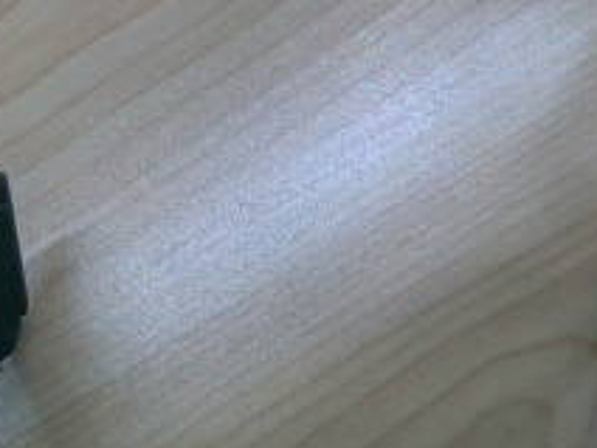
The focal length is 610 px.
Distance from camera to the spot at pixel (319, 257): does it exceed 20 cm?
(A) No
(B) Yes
A
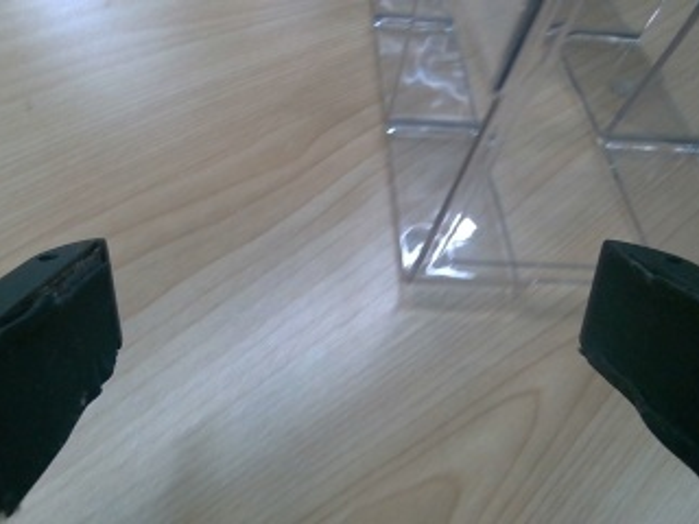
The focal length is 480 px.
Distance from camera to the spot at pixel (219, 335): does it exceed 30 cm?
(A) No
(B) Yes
A
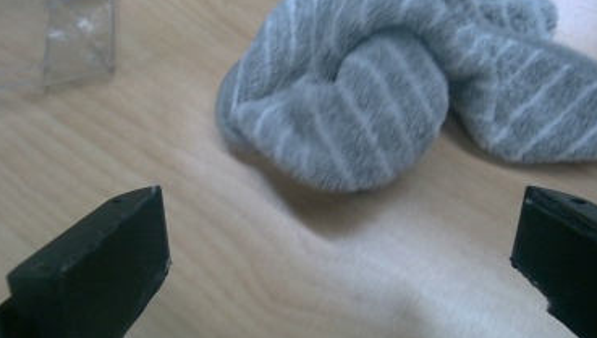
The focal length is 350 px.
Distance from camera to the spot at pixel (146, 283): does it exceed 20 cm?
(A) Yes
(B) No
B
